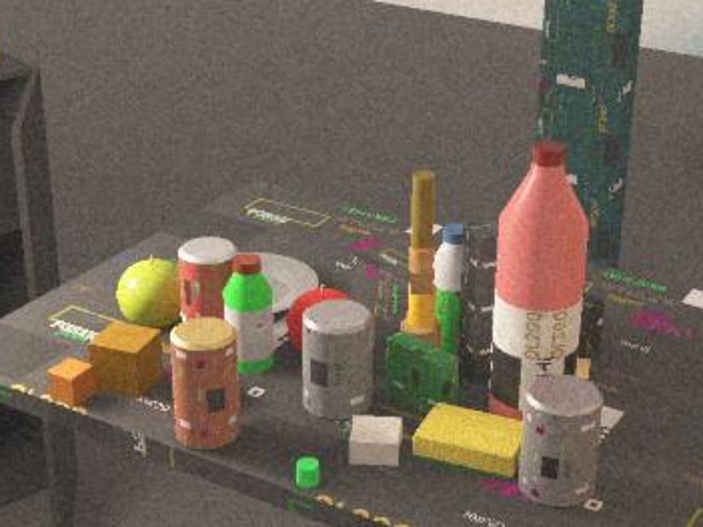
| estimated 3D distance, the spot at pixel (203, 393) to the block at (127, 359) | 0.15 m. |
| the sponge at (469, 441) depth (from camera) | 1.36 m. |
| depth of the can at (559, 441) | 1.28 m. |
